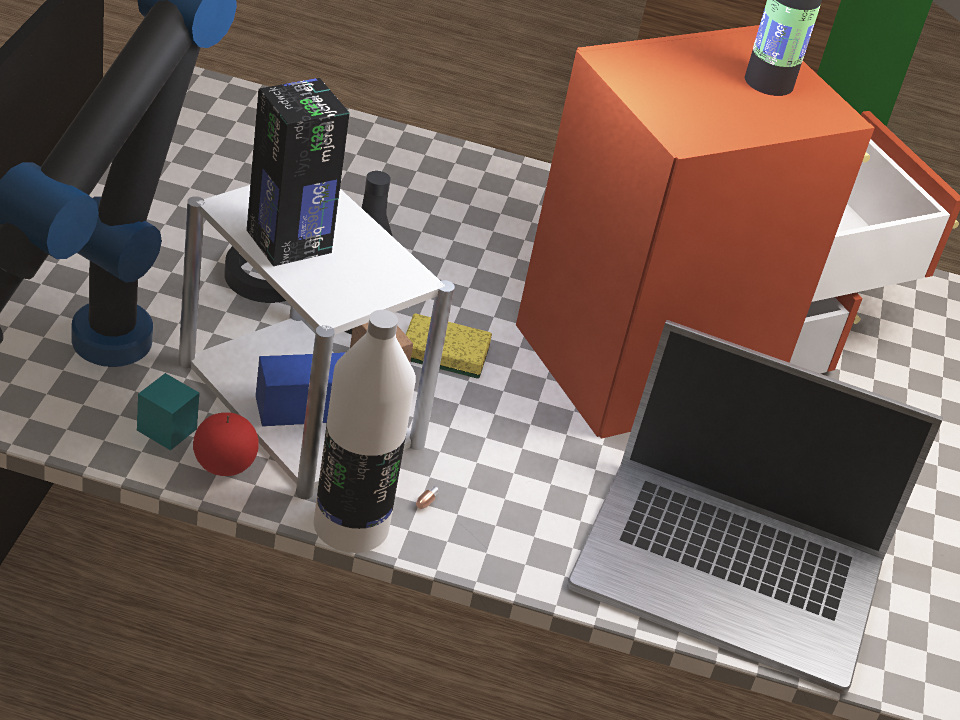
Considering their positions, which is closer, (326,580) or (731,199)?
(731,199)

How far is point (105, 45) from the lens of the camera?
4.184 metres

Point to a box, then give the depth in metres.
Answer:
(296, 170), 1.849 metres

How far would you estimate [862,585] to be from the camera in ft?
6.653

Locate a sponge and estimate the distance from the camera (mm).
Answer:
(457, 348), 2217 mm

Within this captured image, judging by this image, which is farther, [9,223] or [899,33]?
[899,33]

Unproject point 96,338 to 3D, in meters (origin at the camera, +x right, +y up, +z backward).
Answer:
(-0.470, 0.026, -2.110)

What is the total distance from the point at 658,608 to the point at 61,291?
87.2cm

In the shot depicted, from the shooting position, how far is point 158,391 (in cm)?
202.0

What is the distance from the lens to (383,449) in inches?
73.13

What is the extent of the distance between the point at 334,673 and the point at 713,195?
124.6 cm

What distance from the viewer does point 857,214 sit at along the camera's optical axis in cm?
237.1

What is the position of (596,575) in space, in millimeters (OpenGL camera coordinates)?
(134, -247, -1973)

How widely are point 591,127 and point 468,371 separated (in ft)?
1.208

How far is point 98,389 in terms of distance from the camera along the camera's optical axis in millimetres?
2093

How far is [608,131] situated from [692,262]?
182mm

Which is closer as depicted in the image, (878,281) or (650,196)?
(650,196)

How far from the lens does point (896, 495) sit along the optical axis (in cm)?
202.3

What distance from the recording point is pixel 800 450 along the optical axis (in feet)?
6.684
